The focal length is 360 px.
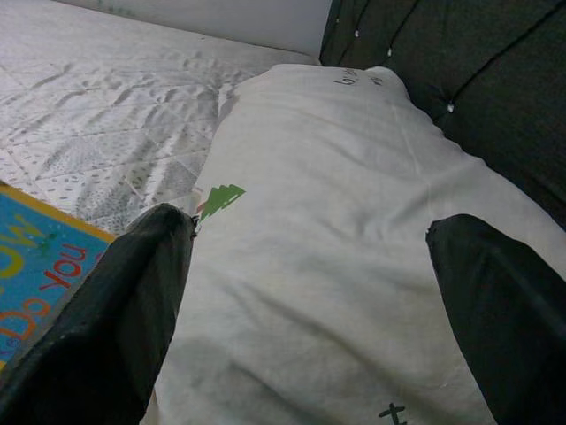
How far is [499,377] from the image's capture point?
73mm

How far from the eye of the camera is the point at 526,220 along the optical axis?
258 millimetres

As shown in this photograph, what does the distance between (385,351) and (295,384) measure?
0.06 meters

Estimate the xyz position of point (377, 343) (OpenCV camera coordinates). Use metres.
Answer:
(0.057, 0.081, 0.217)

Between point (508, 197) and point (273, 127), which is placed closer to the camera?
point (508, 197)

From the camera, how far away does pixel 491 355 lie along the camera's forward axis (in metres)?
0.07

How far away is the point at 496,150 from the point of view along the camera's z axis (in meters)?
0.39

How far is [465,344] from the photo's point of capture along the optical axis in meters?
0.09

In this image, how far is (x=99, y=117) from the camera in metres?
0.64

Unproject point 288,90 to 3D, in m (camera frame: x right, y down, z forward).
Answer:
(0.009, -0.142, 0.438)

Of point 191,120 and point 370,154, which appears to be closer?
point 370,154

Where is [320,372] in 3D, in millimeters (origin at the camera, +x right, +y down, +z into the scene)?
(24, 101, 225)

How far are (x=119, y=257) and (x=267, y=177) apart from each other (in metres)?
0.24

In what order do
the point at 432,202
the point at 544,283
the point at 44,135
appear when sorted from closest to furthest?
the point at 544,283
the point at 432,202
the point at 44,135

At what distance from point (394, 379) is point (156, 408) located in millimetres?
157

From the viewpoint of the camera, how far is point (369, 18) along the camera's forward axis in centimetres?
85.7

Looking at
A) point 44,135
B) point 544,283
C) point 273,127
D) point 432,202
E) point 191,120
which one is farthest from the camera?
point 191,120

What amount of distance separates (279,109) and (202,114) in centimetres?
39.0

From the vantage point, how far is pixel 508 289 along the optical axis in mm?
70

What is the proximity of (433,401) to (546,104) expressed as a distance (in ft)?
0.95

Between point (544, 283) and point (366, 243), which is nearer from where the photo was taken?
point (544, 283)

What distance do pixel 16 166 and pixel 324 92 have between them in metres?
0.41

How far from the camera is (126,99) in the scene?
725 millimetres
